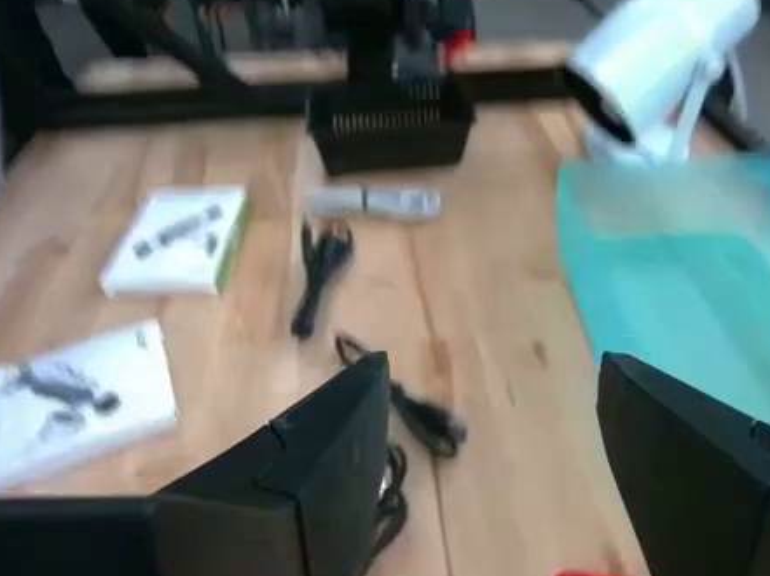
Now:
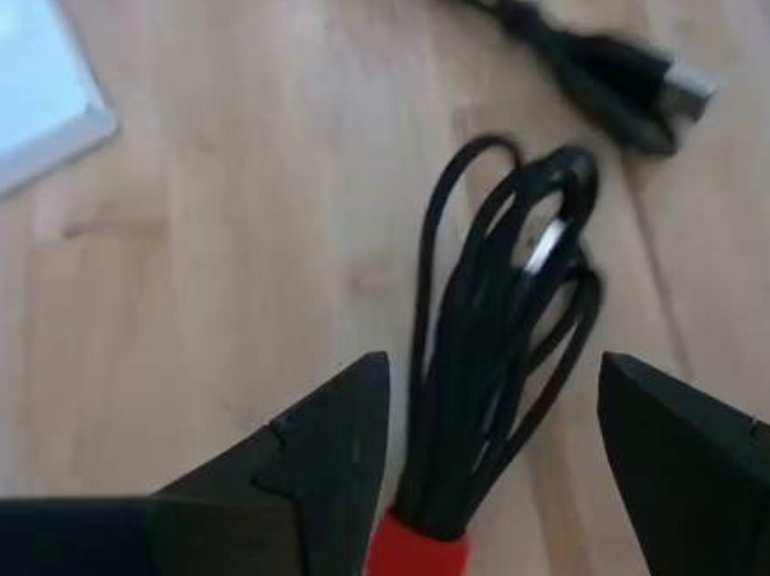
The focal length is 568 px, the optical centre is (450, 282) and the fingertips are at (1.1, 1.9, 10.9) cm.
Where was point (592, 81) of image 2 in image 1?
[417, 420]
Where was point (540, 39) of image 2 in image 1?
[398, 401]
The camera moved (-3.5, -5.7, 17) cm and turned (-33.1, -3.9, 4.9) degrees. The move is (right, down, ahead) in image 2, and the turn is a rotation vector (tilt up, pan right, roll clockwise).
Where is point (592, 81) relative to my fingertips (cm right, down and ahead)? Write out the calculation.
Match in image 1: (417, 420)
Lens distortion: small
Without the rotation = (417, 420) rotated by (33.1, 3.9, -4.9) degrees = (454, 83)
Parallax in x = 454 - 592 = -138 px
Pixels from centre = 454 - 450 = 4 px
Depth = (focal length · move right - pixels from centre · move ahead) / parallax = (568 · (-3.5) - 4 · 17) / (-138) = (-1988 - 68) / (-138) = -2056 / (-138) = 14.9 cm
Right of the camera = (x - centre x) · depth / focal length = (592 - 450) · 14.9 / 568 = 3.7 cm
Down from the camera = (y - centre y) · depth / focal length = (81 - 282) · 14.9 / 568 = -5.3 cm
Offset = (right, down, depth) - fingertips = (3.7, -5.3, 14.9) - (1.1, 1.9, 10.9) = (2.6, -7.2, 4.0) cm
Between the fingers? no
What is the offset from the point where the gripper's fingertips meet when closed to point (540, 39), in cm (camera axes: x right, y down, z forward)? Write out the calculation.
Match in image 1: (398, 401)
Lens distortion: small
Without the rotation = (398, 401) rotated by (33.1, 3.9, -4.9) degrees = (432, 64)
Parallax in x = 432 - 540 = -108 px
Pixels from centre = 432 - 450 = -18 px
Depth = (focal length · move right - pixels from centre · move ahead) / parallax = (568 · (-3.5) - (-18) · 17) / (-108) = (-1988 - (-306)) / (-108) = -1682 / (-108) = 15.6 cm
Right of the camera = (x - centre x) · depth / focal length = (540 - 450) · 15.6 / 568 = 2.5 cm
Down from the camera = (y - centre y) · depth / focal length = (39 - 282) · 15.6 / 568 = -6.7 cm
Offset = (right, down, depth) - fingertips = (2.5, -6.7, 15.6) - (1.1, 1.9, 10.9) = (1.4, -8.6, 4.7) cm
Between the fingers? no
